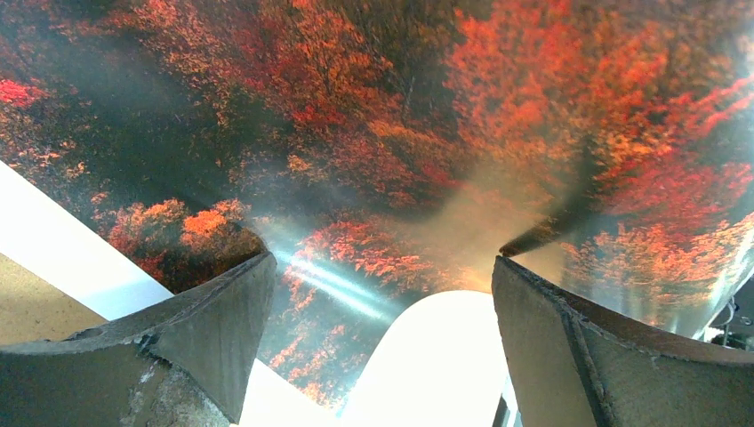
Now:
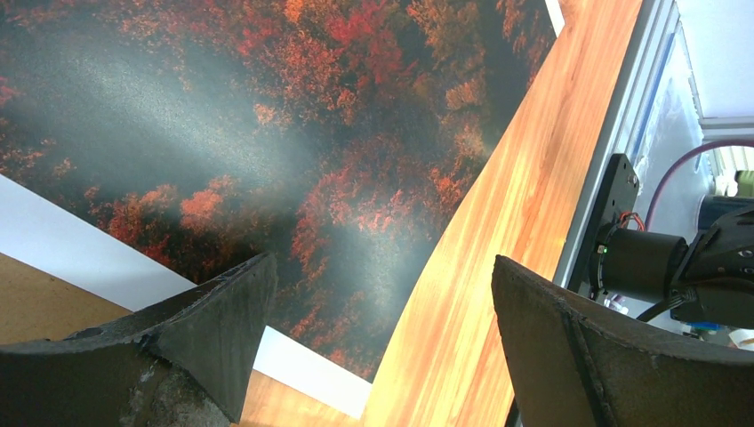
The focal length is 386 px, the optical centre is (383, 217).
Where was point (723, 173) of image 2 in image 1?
hidden
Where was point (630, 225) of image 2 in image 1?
hidden
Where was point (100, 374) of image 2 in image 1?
on the gripper
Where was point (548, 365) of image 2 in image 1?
on the gripper
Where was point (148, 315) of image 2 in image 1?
on the gripper
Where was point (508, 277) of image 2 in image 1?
on the gripper
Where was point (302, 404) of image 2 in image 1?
out of view
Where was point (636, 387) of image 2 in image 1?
on the gripper
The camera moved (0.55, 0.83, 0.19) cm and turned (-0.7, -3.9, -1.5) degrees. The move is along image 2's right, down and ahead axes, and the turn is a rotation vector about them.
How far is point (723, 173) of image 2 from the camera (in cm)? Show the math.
Match in image 1: hidden, so can't triangulate
Depth by eye ≈ 70.2 cm
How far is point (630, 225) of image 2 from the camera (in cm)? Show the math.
Match in image 1: hidden, so can't triangulate
Depth by eye ≈ 41.4 cm
